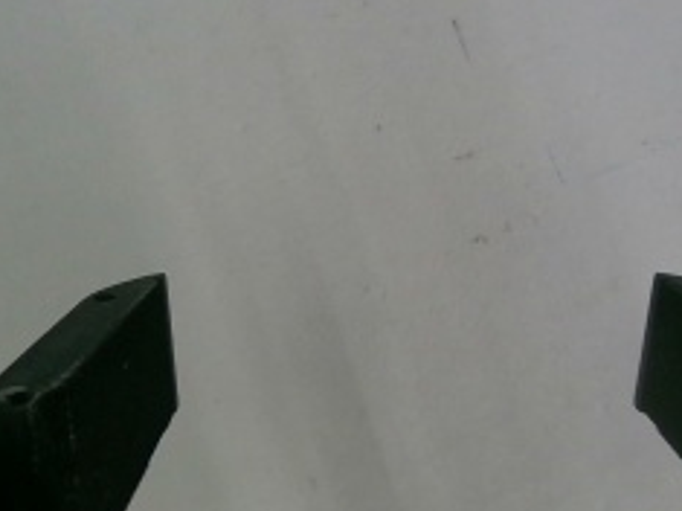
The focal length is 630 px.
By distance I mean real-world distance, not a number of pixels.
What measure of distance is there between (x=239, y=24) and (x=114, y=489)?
0.161 m

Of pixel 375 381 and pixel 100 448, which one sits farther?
pixel 375 381

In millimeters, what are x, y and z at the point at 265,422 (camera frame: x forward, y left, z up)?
(190, 23, -51)

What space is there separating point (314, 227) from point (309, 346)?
0.037m

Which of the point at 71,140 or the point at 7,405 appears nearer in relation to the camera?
the point at 7,405

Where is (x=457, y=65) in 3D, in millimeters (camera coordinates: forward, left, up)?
(207, -38, 62)

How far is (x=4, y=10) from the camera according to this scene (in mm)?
197

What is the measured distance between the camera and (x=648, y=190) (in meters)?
0.208

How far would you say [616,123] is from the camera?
0.210 meters

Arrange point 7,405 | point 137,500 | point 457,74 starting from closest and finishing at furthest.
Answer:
point 7,405, point 137,500, point 457,74

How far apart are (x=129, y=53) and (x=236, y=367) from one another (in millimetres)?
103

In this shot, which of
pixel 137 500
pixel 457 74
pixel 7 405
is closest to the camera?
pixel 7 405

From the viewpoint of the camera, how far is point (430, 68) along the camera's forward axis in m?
0.206

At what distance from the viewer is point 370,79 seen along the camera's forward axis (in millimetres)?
204

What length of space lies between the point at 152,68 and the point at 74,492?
0.518 feet

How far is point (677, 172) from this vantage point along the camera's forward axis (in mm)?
210

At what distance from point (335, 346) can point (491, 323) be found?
50mm

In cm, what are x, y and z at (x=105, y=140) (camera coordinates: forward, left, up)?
(19.5, 7.2, 3.5)

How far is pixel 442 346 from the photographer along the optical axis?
197 millimetres

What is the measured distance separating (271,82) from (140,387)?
0.136 meters

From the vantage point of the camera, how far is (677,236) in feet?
0.680

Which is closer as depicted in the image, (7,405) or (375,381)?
(7,405)

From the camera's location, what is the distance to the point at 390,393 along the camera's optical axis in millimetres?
194
